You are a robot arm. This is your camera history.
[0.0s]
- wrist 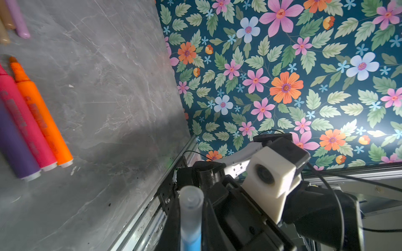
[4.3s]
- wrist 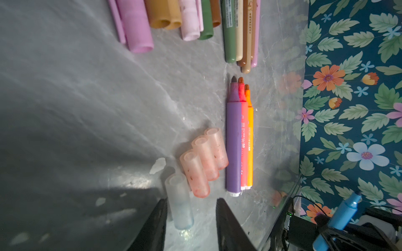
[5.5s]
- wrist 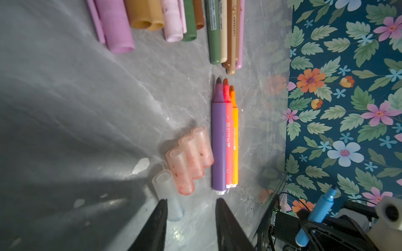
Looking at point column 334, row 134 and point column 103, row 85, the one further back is point column 334, row 134.
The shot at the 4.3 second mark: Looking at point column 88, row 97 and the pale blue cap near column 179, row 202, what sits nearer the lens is point column 88, row 97.
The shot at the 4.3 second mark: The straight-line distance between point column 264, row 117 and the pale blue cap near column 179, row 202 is 21 centimeters.
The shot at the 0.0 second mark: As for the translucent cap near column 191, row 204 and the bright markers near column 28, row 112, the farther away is the bright markers.
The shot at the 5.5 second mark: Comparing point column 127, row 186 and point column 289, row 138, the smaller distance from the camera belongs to point column 127, row 186.
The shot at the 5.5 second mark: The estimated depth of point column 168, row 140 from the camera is 11 centimeters.
